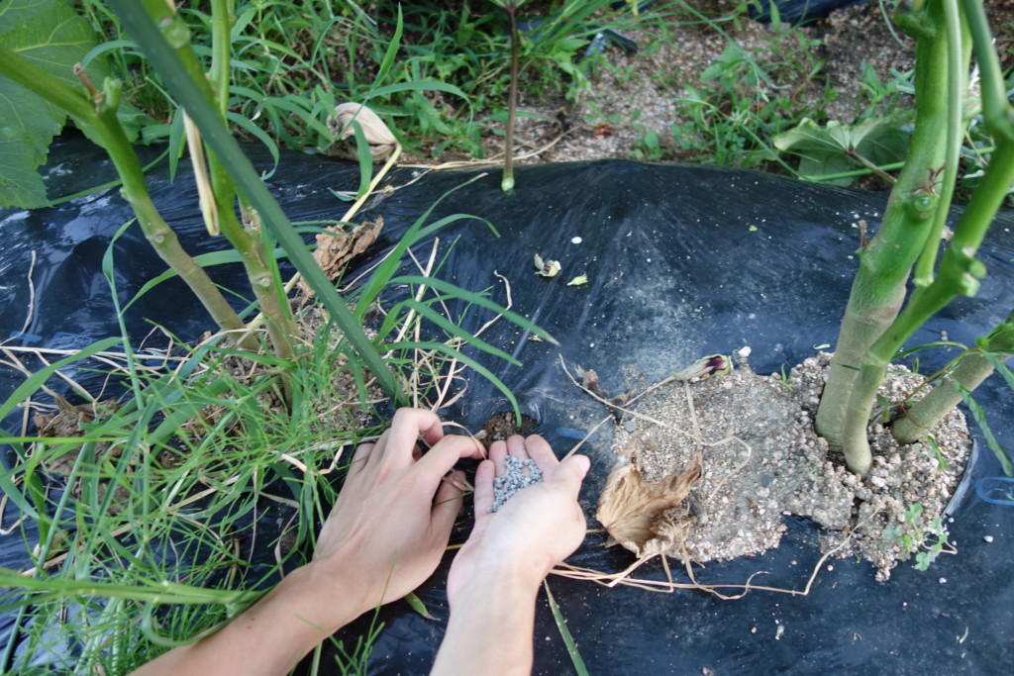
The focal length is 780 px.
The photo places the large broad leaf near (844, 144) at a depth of 1111mm.
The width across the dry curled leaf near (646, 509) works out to 94mm.
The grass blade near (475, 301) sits 745mm from the camera.
